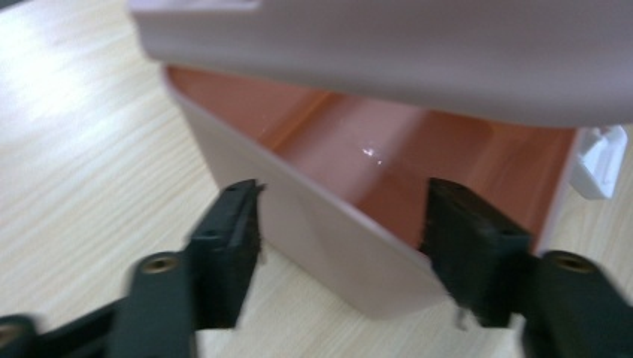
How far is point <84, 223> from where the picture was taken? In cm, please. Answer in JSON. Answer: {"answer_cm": 23}
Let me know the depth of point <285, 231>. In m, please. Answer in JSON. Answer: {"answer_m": 0.17}
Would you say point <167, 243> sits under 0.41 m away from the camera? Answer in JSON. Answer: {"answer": true}
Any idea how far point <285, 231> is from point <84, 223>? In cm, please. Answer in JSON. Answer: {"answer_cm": 16}
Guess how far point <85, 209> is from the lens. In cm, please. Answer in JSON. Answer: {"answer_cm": 23}
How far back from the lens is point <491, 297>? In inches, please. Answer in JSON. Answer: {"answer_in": 3}
